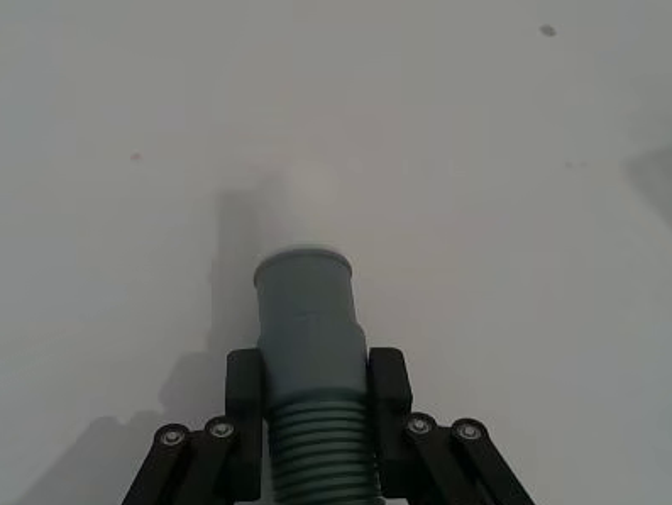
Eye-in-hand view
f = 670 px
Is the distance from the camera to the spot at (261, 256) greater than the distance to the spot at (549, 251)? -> no
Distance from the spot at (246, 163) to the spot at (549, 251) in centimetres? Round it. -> Somewhere around 9 centimeters.
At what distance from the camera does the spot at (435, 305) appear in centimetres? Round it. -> About 18 centimeters.
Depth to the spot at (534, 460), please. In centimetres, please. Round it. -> About 16 centimeters from the camera.
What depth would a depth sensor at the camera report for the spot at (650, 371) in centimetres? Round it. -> I'd estimate 19 centimeters.
